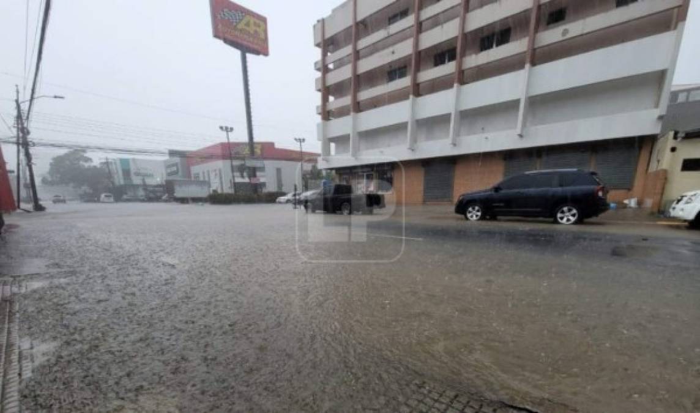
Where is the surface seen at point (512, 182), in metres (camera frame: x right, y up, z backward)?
(5.30, 0.78, -8.30)

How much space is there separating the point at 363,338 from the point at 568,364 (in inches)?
58.6

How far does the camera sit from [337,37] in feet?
73.8

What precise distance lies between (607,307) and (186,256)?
255 inches

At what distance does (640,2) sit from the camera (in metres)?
11.2

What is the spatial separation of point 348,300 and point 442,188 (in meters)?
16.4

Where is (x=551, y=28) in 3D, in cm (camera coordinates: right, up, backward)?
(1044, 922, -1316)

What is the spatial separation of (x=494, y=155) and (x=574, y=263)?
13214mm

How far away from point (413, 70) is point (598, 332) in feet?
59.7

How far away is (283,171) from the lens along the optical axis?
156 ft

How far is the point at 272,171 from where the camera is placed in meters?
46.1

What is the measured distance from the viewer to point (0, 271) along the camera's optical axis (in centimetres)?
420

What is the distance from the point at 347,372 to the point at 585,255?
16.5 ft

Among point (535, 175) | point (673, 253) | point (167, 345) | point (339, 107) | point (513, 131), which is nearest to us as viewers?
point (167, 345)

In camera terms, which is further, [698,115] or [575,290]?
[698,115]

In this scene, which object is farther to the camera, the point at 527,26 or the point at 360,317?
the point at 527,26

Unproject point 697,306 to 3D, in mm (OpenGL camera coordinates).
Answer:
(3582, -1027, -2617)

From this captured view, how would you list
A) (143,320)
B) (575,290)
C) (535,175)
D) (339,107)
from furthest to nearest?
(339,107) > (535,175) > (575,290) > (143,320)

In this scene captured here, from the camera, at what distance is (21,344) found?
2.16 m

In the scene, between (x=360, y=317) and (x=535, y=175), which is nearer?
(x=360, y=317)

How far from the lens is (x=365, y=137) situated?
21.5 metres

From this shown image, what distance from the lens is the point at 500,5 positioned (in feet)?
46.0

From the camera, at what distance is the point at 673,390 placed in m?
1.54
